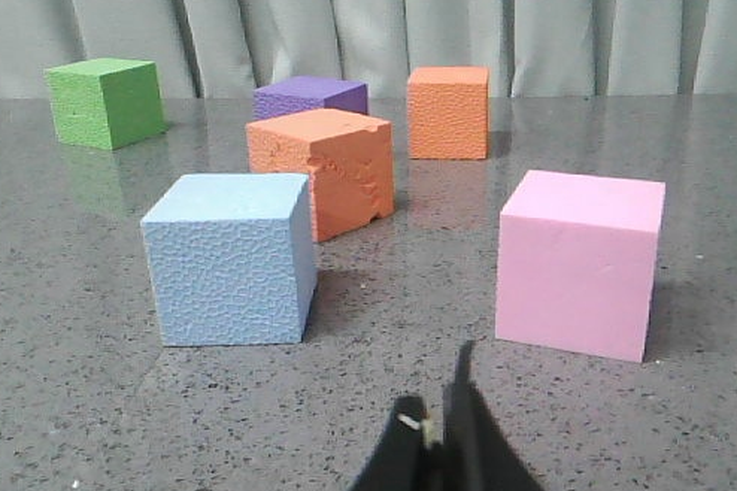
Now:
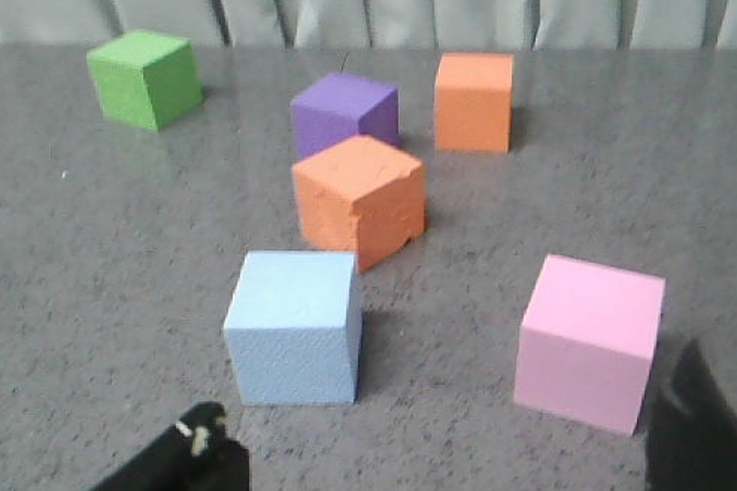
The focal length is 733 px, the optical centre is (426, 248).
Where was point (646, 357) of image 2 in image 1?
[651, 232]
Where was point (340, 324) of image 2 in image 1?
[284, 218]
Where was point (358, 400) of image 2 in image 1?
[307, 340]
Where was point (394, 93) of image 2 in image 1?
[363, 87]
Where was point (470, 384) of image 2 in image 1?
[443, 324]
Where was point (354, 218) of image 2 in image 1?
[312, 167]
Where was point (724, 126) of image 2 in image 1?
[712, 139]
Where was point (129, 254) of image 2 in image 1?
[56, 231]
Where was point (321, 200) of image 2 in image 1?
[277, 157]
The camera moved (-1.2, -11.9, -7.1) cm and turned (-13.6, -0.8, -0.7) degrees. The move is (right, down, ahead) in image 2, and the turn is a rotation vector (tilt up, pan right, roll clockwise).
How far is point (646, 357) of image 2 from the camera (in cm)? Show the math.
Match in image 1: (651, 232)
Lens distortion: small
Corrected for the turn = (651, 232) rotated by (13.6, 0.8, 0.7) degrees = (671, 56)
Shift in y = 56 - 357 = -301 px
Pixels from centre = 56 - 248 = -192 px
Depth = (focal length · move down - pixels from centre · move ahead) / shift = (733 · (-11.9) - (-192) · (-7.1)) / (-301) = (-8722.7 - 1363.2) / (-301) = -10085.9 / (-301) = 33.5 cm
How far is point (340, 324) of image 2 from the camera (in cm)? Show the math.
Match in image 1: (284, 218)
Lens distortion: small
Corrected for the turn = (284, 218) rotated by (13.6, 0.8, 0.7) degrees = (291, 37)
Shift in y = 37 - 324 = -287 px
Pixels from centre = 37 - 248 = -211 px
Depth = (focal length · move down - pixels from centre · move ahead) / shift = (733 · (-11.9) - (-211) · (-7.1)) / (-287) = (-8722.7 - 1498.1) / (-287) = -10220.8 / (-287) = 35.6 cm
